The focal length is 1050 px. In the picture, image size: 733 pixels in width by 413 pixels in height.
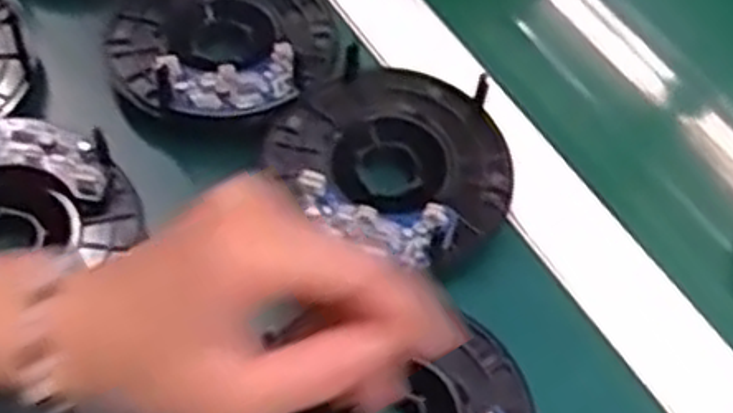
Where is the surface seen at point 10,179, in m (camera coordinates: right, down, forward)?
(-0.142, -0.011, 0.420)

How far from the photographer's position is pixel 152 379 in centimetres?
29.7

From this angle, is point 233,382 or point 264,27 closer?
point 233,382

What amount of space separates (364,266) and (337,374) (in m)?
0.03

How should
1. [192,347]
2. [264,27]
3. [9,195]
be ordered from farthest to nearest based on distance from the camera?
[264,27], [9,195], [192,347]

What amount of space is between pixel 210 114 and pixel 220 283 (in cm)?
17.5

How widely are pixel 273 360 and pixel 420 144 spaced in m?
0.17

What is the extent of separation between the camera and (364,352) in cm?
30.5

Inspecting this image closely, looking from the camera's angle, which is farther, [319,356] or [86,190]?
[86,190]

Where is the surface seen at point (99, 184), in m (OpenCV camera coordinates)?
(-0.107, -0.009, 0.424)

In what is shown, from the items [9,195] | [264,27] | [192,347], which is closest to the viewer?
[192,347]

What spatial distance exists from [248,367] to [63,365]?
5.5 cm

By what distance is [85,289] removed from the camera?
30.9 cm

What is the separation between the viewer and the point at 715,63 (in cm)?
99.9

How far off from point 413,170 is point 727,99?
0.66 metres

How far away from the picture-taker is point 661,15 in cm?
99.3

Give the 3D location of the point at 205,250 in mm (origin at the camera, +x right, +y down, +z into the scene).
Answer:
(-45, 12, 294)

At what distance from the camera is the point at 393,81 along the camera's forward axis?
458mm

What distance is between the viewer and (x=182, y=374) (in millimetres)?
295

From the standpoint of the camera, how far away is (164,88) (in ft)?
1.47

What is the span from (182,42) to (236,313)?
0.22 meters

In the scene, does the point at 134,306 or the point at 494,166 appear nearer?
the point at 134,306

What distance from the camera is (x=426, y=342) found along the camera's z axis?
312 mm
